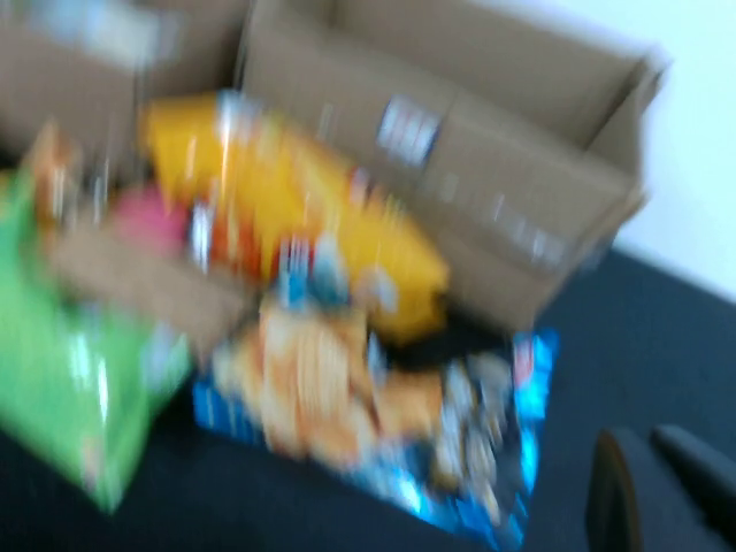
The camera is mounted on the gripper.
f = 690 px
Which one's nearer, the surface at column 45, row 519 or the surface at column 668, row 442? Going with the surface at column 668, row 442.
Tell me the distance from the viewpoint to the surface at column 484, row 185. About 0.440 m.
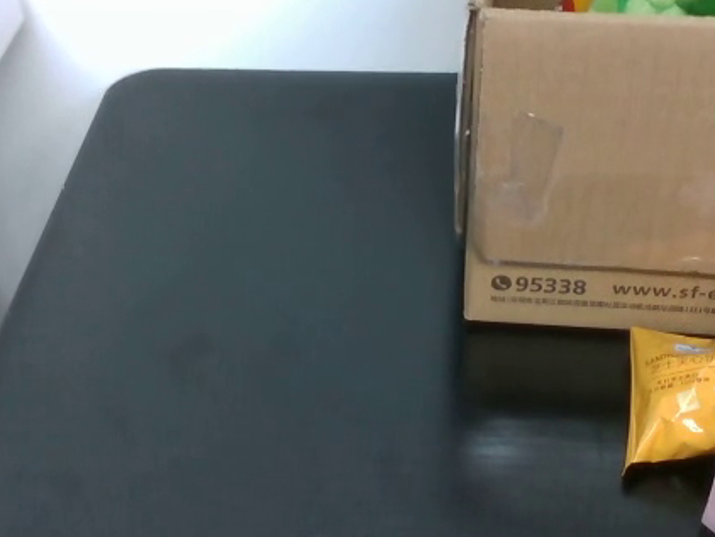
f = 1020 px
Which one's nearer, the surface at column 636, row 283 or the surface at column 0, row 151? Going with the surface at column 636, row 283.
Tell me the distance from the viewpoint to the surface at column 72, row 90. About 0.709 m.
